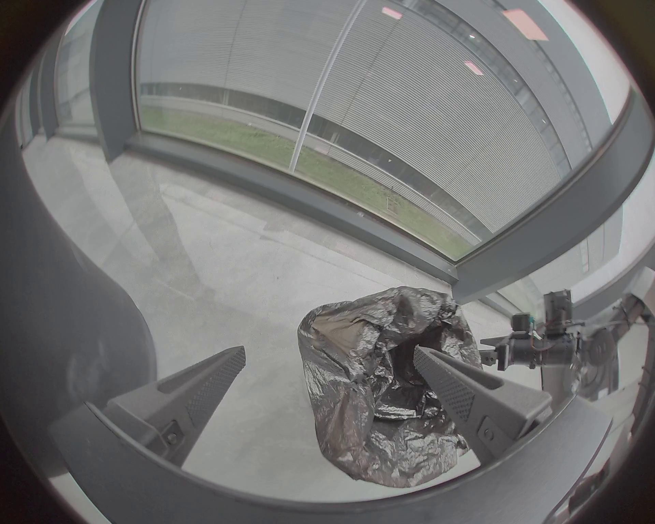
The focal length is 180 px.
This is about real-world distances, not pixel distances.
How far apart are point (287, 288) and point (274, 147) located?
399 mm

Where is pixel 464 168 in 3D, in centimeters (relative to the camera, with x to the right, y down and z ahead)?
(37.4, -25.9, 37.1)

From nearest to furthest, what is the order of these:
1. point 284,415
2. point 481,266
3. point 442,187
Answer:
1. point 284,415
2. point 442,187
3. point 481,266

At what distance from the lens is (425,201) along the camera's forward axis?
49.0cm

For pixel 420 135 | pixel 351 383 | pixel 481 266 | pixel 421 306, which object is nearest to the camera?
pixel 351 383

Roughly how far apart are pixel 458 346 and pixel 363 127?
49.1 centimetres

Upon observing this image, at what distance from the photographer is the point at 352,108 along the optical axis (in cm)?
33.4

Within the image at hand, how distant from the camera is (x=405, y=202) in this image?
1.674 ft

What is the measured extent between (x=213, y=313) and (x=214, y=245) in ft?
0.523

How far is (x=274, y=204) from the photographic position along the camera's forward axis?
0.496 metres

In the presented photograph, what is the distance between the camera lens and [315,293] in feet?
1.364

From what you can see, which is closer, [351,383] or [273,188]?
[351,383]

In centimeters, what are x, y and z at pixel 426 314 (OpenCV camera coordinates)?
(10.9, 5.6, 17.5)

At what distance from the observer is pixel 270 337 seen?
33.1 cm

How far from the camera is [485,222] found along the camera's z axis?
47.7 cm

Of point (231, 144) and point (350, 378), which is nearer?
point (350, 378)

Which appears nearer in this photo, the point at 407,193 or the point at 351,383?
the point at 351,383

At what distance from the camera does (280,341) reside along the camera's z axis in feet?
1.100

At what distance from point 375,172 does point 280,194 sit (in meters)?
0.277

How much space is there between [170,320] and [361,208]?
0.585 metres

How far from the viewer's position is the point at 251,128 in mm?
400

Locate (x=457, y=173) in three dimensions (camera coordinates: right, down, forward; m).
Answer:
(0.361, -0.249, 0.389)

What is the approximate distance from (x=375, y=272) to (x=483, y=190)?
0.424 meters
